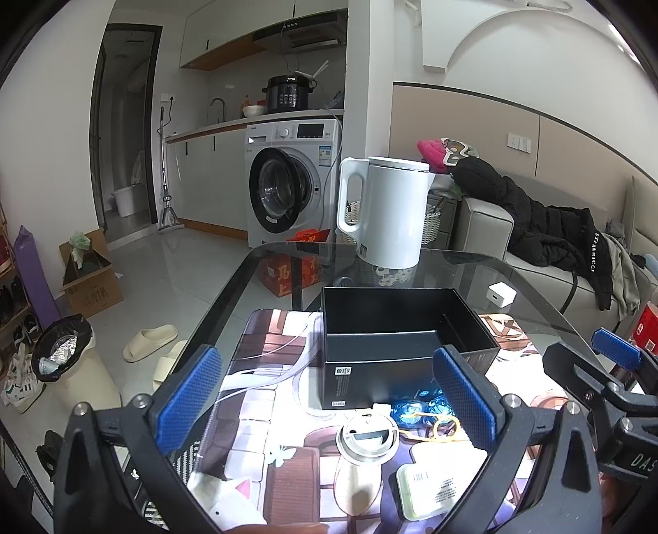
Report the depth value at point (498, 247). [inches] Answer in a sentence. The range from the camera to point (498, 247) is 31.6 inches.
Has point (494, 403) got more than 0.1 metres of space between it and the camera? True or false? false
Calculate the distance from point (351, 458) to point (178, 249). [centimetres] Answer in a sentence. Between point (351, 458) and point (178, 249), the distance is 188.1 centimetres.
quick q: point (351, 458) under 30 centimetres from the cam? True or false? true
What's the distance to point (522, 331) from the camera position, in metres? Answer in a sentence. The depth of point (522, 331) is 0.322 metres.
